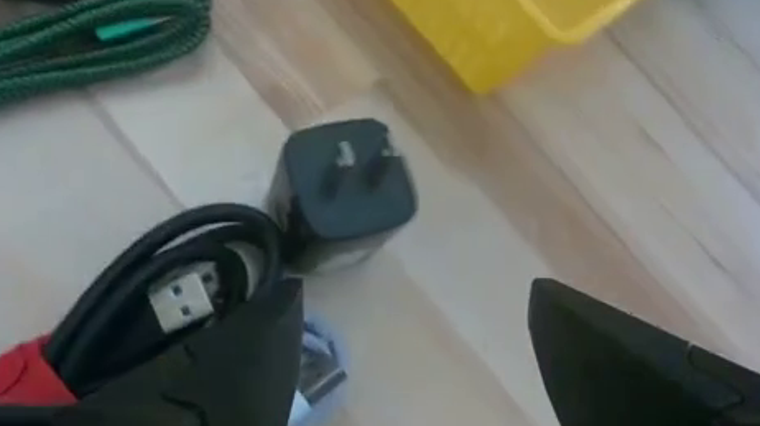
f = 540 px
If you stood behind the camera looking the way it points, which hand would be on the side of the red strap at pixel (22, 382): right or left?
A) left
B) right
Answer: A
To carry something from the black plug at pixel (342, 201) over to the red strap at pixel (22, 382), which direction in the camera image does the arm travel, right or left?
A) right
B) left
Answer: B
